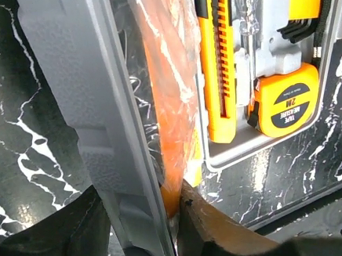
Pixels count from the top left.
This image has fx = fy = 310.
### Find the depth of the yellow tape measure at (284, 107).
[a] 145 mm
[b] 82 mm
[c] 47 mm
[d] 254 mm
[d] 254 mm

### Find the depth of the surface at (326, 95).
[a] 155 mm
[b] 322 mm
[b] 322 mm

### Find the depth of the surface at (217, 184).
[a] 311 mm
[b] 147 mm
[a] 311 mm

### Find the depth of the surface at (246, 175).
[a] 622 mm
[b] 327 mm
[b] 327 mm

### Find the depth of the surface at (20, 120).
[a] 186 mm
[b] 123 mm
[a] 186 mm

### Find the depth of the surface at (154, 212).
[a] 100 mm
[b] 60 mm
[a] 100 mm

